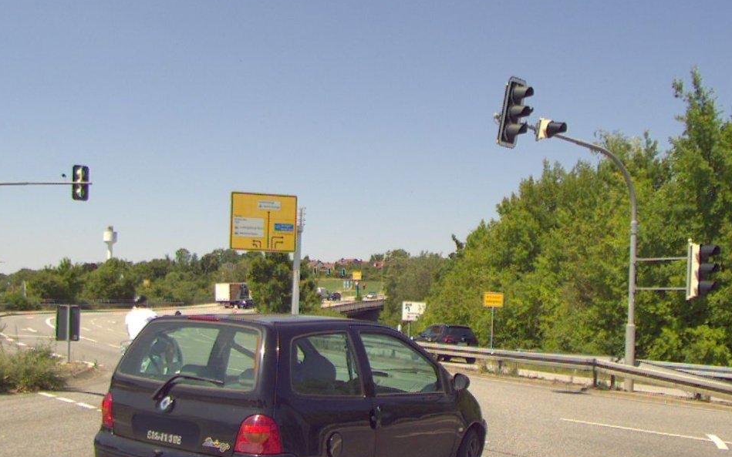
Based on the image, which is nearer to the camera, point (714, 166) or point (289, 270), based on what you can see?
point (714, 166)

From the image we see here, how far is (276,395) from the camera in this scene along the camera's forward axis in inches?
168

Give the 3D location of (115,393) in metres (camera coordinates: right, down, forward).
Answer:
(-1.44, 0.90, 4.20)

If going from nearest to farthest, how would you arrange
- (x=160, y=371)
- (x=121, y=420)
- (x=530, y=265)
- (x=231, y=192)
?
1. (x=121, y=420)
2. (x=160, y=371)
3. (x=530, y=265)
4. (x=231, y=192)

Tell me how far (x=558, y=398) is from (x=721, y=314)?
1412 cm

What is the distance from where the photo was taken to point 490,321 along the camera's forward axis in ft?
124

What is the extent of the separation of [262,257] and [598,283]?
3192 centimetres

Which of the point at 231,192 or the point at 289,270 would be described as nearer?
the point at 231,192

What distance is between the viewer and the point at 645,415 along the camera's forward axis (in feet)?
41.0

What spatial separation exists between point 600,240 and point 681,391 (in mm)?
13567

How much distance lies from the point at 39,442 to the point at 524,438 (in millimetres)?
5531

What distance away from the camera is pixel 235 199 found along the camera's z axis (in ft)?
156

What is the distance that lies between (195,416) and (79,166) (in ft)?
96.7

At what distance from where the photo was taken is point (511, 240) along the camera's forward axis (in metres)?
42.2

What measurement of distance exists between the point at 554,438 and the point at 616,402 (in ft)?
18.8

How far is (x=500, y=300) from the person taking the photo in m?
37.4

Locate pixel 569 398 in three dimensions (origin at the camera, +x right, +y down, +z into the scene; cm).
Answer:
(407, 328, 1520)

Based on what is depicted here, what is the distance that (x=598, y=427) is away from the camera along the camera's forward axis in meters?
10.7

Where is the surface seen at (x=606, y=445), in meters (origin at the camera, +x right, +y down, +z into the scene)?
(2.87, 2.50, 9.05)

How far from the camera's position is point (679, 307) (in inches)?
1041

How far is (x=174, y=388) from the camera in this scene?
159 inches

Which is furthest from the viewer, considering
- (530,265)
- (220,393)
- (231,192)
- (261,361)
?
(231,192)

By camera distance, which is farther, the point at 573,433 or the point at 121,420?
the point at 573,433
